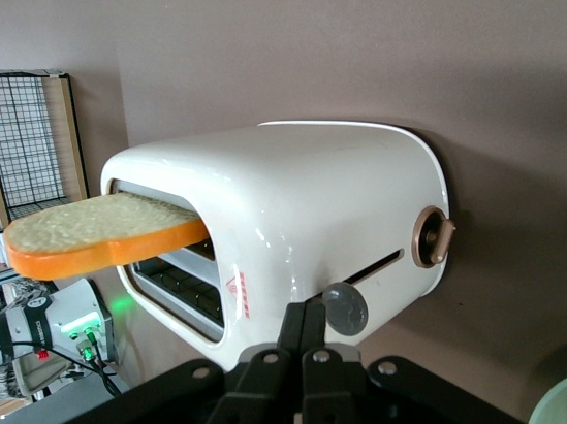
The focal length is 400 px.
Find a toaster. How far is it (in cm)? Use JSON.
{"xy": [326, 210], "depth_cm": 19.6}
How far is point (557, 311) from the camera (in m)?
0.253
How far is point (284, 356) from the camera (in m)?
0.111
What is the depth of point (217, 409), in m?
0.081
